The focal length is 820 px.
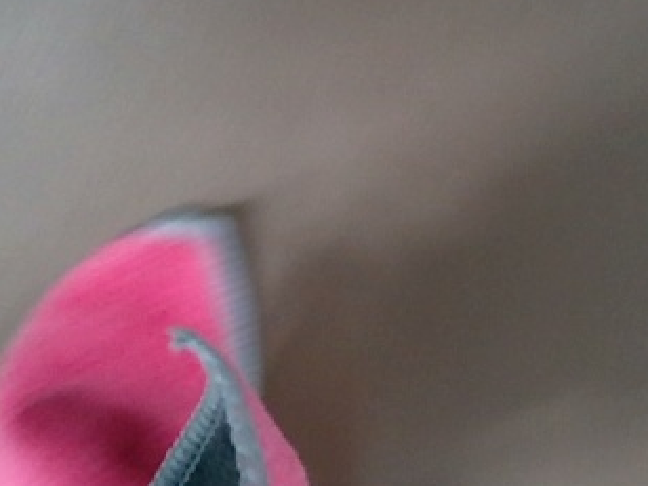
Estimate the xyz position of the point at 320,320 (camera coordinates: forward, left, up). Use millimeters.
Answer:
(185, 1, -18)

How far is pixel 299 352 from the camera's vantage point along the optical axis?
188 mm

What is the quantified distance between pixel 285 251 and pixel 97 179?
0.04m

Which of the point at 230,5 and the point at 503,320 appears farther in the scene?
the point at 503,320

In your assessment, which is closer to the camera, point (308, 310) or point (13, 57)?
point (13, 57)

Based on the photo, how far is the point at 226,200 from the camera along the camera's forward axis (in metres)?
0.17

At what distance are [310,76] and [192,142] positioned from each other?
1.10 inches

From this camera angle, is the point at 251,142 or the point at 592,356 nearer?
the point at 251,142

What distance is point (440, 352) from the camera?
7.46 inches

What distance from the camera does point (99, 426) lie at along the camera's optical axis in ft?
0.57

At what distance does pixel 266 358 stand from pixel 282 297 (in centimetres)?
1.6

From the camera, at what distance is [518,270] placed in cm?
18.3

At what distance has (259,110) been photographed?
0.17 meters

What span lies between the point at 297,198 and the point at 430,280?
0.116ft

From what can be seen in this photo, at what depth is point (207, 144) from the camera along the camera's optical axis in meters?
0.17

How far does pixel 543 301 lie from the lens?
18.6cm

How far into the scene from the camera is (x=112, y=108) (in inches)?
6.61

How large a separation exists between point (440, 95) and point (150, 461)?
98 millimetres

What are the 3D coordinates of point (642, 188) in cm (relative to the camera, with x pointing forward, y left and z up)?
(17.8, -7.0, 1.2)

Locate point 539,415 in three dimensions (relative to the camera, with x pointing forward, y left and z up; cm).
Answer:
(19.6, -5.2, -4.2)

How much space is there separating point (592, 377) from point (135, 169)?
0.12 meters
